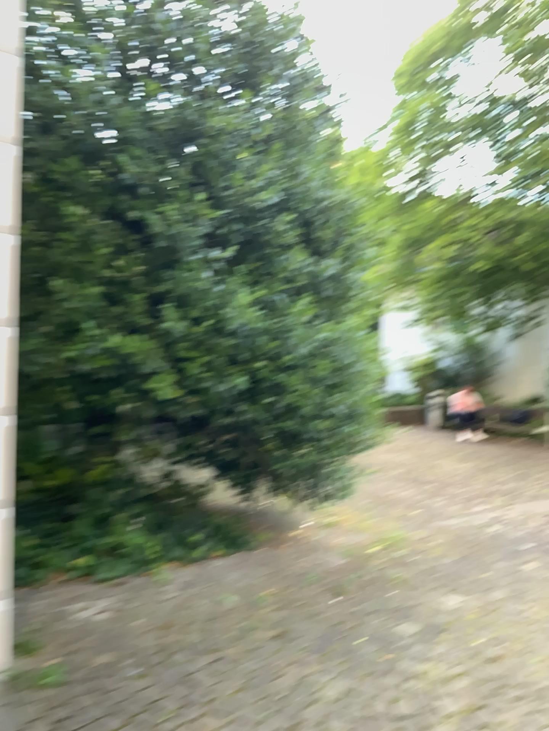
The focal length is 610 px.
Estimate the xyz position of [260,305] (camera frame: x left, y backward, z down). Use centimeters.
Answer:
(8, -386, -33)

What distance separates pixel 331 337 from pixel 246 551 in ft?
5.47

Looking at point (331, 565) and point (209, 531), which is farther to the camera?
point (209, 531)

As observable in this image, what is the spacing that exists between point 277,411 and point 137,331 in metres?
1.09

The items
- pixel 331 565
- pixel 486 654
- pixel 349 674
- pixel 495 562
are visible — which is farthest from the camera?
pixel 495 562

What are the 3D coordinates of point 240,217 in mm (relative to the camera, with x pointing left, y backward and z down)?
(203, -3764, -864)

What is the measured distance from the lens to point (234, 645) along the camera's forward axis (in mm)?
2885

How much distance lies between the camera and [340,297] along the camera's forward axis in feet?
14.1

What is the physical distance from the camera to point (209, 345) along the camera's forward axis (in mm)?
3613

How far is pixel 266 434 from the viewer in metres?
3.98

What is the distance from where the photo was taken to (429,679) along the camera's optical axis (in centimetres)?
266

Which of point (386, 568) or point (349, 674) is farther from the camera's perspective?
point (386, 568)

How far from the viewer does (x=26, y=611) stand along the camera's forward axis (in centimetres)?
312

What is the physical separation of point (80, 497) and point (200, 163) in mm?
2435

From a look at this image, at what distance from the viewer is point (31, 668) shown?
101 inches

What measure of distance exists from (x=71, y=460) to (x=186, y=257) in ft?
5.99

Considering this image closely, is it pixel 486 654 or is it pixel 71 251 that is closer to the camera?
pixel 486 654

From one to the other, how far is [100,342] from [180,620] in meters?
1.52

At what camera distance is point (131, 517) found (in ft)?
14.5

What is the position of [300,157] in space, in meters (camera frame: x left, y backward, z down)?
(-0.17, -3.79, -1.24)

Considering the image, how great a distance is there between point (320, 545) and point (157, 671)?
2185mm

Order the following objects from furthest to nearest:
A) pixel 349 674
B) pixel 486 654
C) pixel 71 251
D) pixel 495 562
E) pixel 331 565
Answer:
pixel 495 562
pixel 331 565
pixel 71 251
pixel 486 654
pixel 349 674

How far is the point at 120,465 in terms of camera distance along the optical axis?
4477mm
